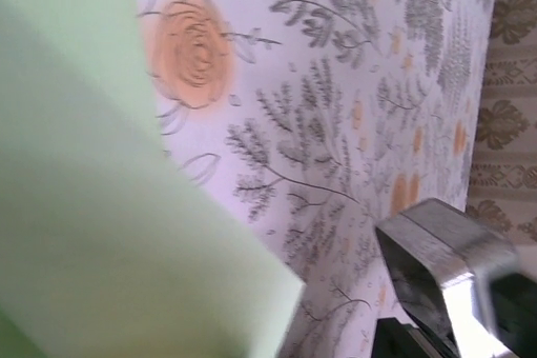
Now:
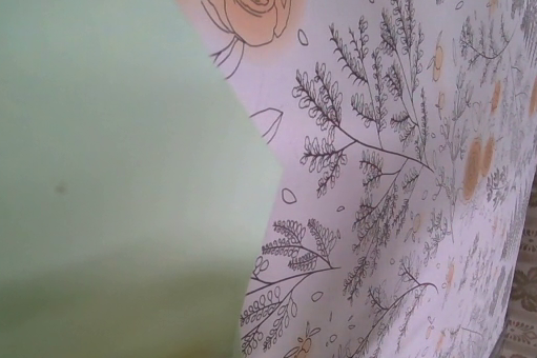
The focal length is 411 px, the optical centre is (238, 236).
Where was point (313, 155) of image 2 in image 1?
[245, 189]
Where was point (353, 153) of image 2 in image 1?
[281, 187]
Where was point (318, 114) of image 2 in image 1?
[249, 157]
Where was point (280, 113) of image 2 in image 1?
[216, 157]
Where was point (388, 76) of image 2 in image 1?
[310, 126]
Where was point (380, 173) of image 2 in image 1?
[307, 203]
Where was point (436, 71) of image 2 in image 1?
[356, 120]
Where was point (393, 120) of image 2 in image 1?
[317, 161]
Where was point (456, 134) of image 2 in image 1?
[379, 171]
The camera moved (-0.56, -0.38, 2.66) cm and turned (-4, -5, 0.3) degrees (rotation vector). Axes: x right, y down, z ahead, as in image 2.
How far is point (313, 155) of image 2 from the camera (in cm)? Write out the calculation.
Match in image 1: (245, 189)
Lens distortion: small
Corrected for the turn = (245, 189) rotated by (4, 5, -0.3) degrees = (281, 159)
Parallax in x = 281 - 313 = -32 px
Pixels from centre = 281 - 238 = 43 px
Depth = (focal length * move right - pixels from centre * move ahead) / parallax = (411 * (-0.56) - 43 * 2.66) / (-32) = (-230.16 - 114.38) / (-32) = -344.54 / (-32) = 10.8 cm
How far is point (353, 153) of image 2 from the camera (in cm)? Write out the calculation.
Match in image 1: (281, 187)
Lens distortion: small
Corrected for the turn = (281, 187) rotated by (4, 5, -0.3) degrees = (318, 156)
Parallax in x = 318 - 353 = -35 px
Pixels from centre = 318 - 238 = 80 px
Depth = (focal length * move right - pixels from centre * move ahead) / parallax = (411 * (-0.56) - 80 * 2.66) / (-35) = (-230.16 - 212.8) / (-35) = -442.96 / (-35) = 12.7 cm
